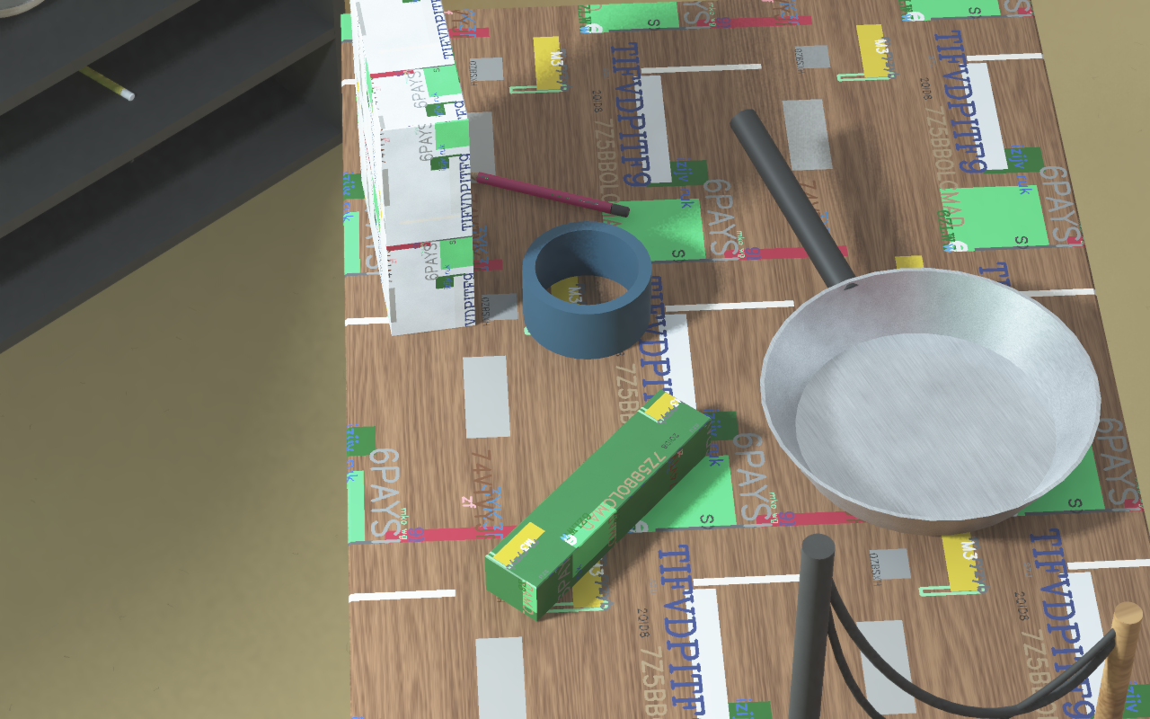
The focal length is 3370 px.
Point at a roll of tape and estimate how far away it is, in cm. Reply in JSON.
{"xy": [590, 259], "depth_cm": 250.2}
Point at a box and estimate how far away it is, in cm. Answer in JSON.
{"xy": [414, 162], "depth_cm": 234.7}
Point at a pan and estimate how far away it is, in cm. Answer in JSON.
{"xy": [919, 383], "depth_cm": 243.7}
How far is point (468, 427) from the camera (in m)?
2.413
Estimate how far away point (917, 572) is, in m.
2.323
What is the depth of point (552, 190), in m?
2.565
